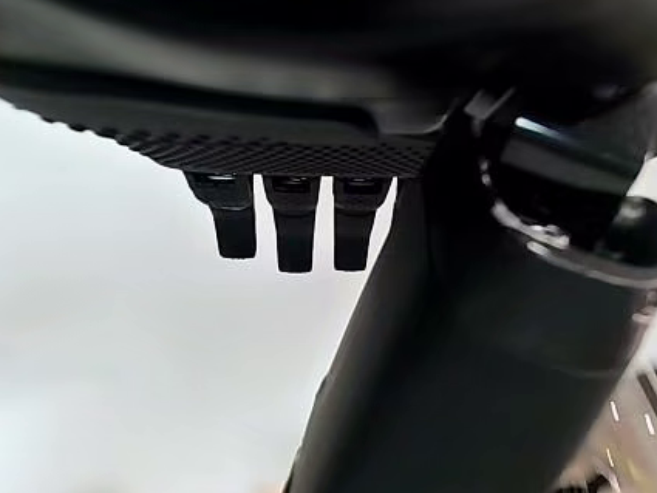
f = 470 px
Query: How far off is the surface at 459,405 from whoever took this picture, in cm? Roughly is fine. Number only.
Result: 6
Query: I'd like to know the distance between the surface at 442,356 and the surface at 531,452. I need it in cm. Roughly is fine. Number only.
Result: 2
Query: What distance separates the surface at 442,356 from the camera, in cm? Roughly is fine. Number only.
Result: 6
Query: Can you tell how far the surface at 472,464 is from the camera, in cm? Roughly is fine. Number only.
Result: 7
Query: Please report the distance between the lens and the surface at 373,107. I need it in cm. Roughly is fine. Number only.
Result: 6
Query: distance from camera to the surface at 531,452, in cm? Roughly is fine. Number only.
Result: 7
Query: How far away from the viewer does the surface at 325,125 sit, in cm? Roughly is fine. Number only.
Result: 7
